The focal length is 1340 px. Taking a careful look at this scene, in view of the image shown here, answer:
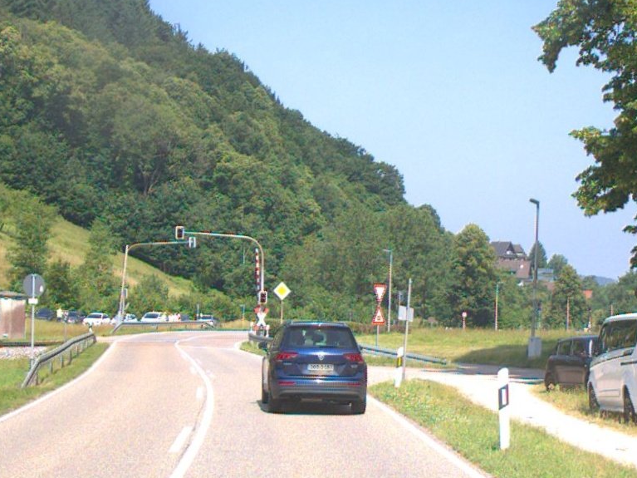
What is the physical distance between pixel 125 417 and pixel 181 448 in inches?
225

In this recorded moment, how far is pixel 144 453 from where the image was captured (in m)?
17.1

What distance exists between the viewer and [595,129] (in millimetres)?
37432

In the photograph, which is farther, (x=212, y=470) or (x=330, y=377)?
(x=330, y=377)

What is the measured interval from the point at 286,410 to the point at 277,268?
1412 inches

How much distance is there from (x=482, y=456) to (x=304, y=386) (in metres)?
7.55

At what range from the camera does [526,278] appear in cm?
5283

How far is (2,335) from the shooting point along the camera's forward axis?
7180cm

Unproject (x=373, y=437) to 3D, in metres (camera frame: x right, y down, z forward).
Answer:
(0.80, 2.77, 19.50)

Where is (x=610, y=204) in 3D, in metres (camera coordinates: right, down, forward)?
(9.19, -1.04, 42.26)

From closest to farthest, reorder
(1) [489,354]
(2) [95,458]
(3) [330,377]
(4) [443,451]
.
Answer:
1. (2) [95,458]
2. (4) [443,451]
3. (3) [330,377]
4. (1) [489,354]

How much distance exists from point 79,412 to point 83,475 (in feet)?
32.8

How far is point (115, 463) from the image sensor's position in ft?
51.8

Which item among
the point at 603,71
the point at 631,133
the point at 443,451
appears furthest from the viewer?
the point at 603,71

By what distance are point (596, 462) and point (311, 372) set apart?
8.70 metres

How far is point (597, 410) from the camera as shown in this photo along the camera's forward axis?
25.8 m

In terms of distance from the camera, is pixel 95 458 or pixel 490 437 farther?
pixel 490 437

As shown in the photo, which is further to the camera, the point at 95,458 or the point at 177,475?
the point at 95,458

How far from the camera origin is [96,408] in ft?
83.2

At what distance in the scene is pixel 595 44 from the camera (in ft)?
130

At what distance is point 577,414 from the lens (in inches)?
1024

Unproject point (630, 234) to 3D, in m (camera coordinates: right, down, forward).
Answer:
(8.94, -0.12, 38.36)

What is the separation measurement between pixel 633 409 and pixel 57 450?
428 inches
